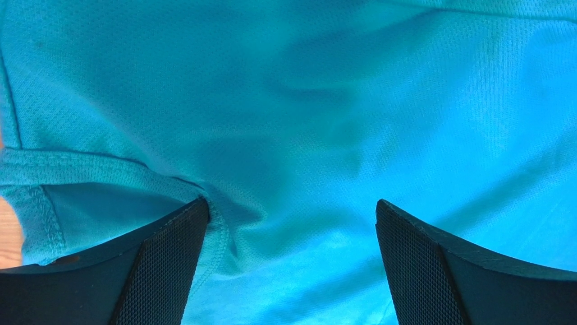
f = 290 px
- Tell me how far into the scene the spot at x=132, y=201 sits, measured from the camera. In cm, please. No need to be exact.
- 14 cm
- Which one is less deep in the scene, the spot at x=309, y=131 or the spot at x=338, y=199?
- The spot at x=309, y=131
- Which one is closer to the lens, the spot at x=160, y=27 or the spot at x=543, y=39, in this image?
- The spot at x=160, y=27
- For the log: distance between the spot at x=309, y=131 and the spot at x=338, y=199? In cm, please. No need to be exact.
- 4 cm
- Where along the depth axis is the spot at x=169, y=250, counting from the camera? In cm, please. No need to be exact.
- 10 cm
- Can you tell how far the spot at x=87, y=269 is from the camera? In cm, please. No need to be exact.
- 6 cm
